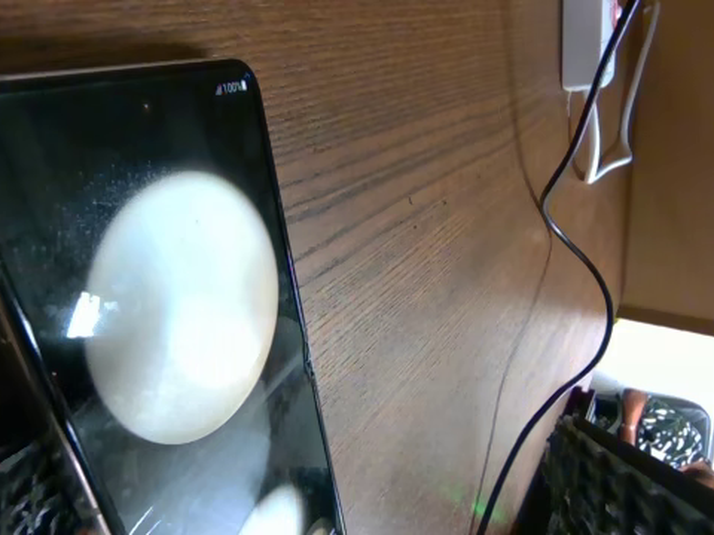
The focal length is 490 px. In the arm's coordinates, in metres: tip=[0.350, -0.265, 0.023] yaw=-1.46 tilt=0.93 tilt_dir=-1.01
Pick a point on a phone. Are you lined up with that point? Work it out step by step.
Phone: at (98, 168)
Where the gripper would land if lowered vertically: (201, 389)
Gap right in the image ≈ -0.033 m
Gap up in the image ≈ 0.051 m
Image right, in the arm's axes = (cos(yaw), sin(yaw)) = (cos(-1.46), sin(-1.46)) = (0.111, -0.994)
Image up, in the arm's axes = (-sin(yaw), cos(yaw)) = (0.994, 0.111)
Move = gap right × image right + gap up × image up = -0.033 × (0.111, -0.994) + 0.051 × (0.994, 0.111) = (0.047, 0.038) m
New position = tip + move = (0.350, -0.265) + (0.047, 0.038) = (0.397, -0.227) m
Length of the move = √(0.047² + 0.038²) = 0.060 m
Lined up (within 0.02 m)? 0.060 ≥ 0.02, so no
